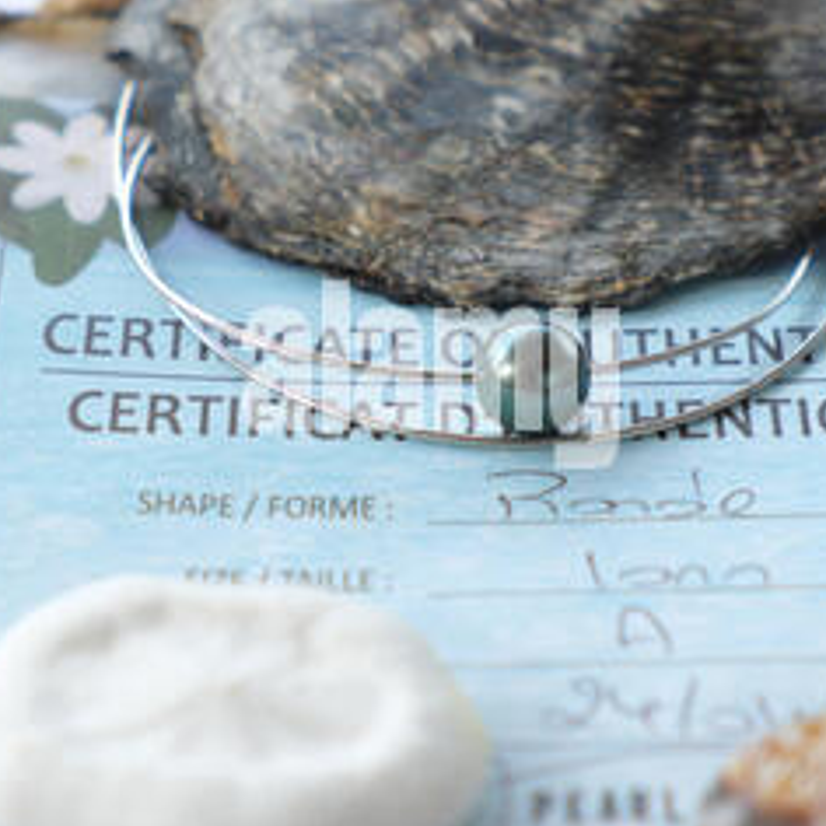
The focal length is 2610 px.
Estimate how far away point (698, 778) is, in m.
0.206
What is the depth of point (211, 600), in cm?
20.9
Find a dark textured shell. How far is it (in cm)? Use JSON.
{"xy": [516, 96], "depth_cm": 24.9}
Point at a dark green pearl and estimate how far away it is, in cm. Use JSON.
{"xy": [533, 379], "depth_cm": 22.9}
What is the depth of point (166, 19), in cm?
26.9
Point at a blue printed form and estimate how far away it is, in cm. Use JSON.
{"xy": [540, 540], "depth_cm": 22.4}
